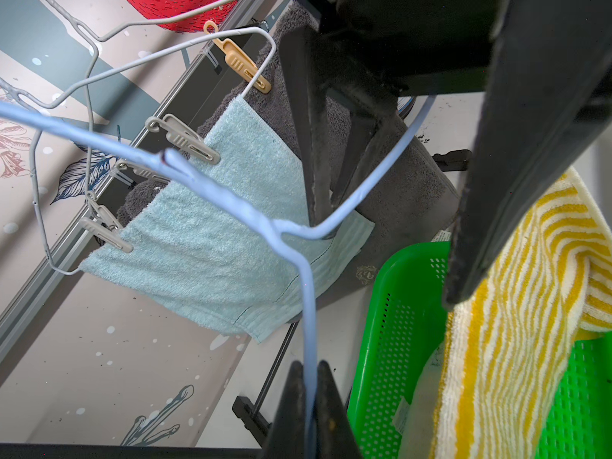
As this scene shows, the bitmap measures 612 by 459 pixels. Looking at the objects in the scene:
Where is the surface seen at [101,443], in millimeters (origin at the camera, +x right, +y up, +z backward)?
(-414, -405, -533)

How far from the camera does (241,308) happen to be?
0.434m

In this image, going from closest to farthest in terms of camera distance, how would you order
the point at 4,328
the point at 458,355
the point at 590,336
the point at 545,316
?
the point at 458,355 → the point at 545,316 → the point at 590,336 → the point at 4,328

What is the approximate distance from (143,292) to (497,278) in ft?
1.333

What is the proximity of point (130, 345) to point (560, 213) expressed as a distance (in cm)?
69.8

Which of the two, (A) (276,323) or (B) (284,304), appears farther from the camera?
(A) (276,323)

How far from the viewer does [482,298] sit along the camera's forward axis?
0.470ft

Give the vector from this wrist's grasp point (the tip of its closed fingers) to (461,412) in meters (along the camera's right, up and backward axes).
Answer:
(0.074, -0.034, -0.029)

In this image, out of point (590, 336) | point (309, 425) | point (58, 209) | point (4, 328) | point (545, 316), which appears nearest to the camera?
point (309, 425)

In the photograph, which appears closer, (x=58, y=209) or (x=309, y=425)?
(x=309, y=425)

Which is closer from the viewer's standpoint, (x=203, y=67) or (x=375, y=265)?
(x=375, y=265)

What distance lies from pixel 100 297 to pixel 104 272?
0.228 metres

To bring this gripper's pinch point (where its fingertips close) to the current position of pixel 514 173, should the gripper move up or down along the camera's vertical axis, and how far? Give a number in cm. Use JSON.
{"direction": "up", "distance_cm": 6.0}

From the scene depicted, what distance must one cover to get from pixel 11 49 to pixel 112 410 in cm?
62.6

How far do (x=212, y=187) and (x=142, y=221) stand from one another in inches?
10.89

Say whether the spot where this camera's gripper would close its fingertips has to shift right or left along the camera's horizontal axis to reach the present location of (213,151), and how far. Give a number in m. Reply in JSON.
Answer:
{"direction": "left", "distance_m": 0.096}

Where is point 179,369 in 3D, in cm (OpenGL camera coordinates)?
(-29.3, -30.4, -60.9)

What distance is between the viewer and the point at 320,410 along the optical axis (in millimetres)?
72

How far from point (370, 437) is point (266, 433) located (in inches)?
9.82

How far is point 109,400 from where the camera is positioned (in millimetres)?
532

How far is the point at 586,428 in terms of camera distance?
25.4 cm

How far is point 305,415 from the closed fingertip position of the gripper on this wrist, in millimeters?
24

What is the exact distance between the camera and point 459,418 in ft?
0.408

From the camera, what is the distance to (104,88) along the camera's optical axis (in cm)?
46.7

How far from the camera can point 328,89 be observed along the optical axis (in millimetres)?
102

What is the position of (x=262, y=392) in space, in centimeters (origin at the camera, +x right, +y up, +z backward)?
(-9.0, -31.5, -54.0)

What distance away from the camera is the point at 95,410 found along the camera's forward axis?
0.520 meters
